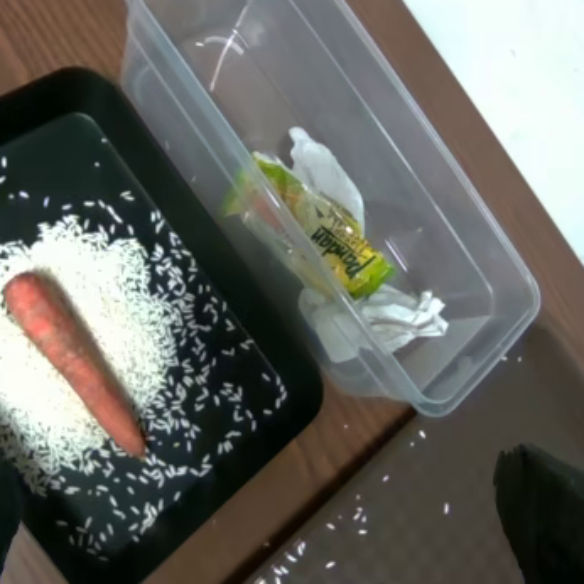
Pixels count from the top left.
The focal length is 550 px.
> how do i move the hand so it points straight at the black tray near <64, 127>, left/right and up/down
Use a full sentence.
Depth aside, aligning with the black tray needs a move of 12.8 cm to the left and 0.4 cm up.
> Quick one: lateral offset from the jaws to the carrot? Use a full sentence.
To be in line with the carrot, the fingertips should slide 10.9 cm to the left.
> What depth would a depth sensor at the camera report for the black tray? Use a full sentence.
From the lens, the black tray is about 37.0 cm away.
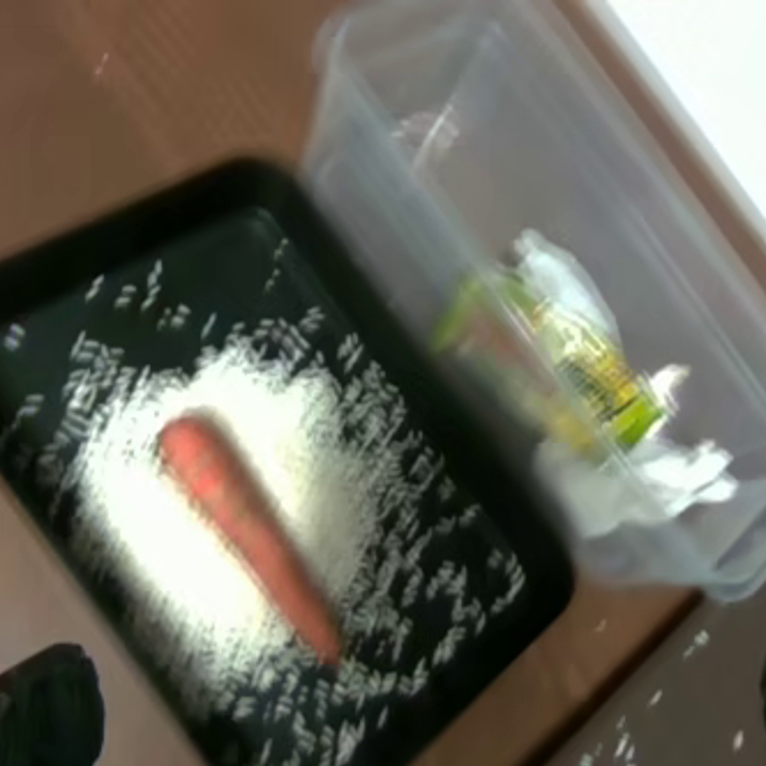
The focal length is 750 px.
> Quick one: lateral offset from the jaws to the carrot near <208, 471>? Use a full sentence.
To be in line with the carrot, the fingertips should slide 9.5 cm to the left.
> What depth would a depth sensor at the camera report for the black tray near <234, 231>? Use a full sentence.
From the lens, the black tray is about 39.1 cm away.
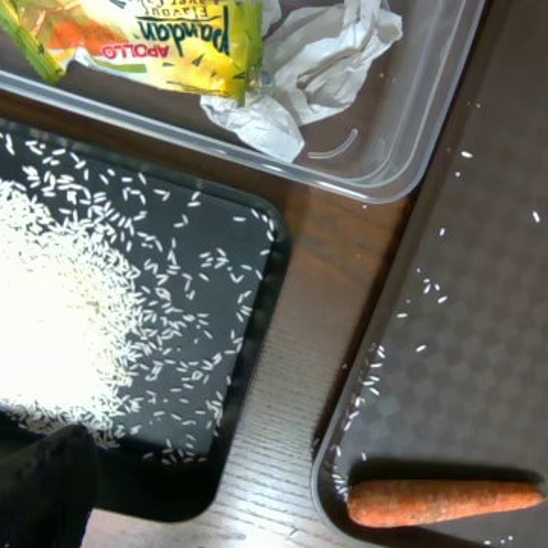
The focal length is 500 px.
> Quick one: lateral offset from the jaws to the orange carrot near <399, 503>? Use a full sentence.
To be in line with the orange carrot near <399, 503>, the fingertips should slide 4.9 cm to the right.
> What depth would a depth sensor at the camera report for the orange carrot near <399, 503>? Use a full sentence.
From the lens, the orange carrot near <399, 503> is about 31.1 cm away.
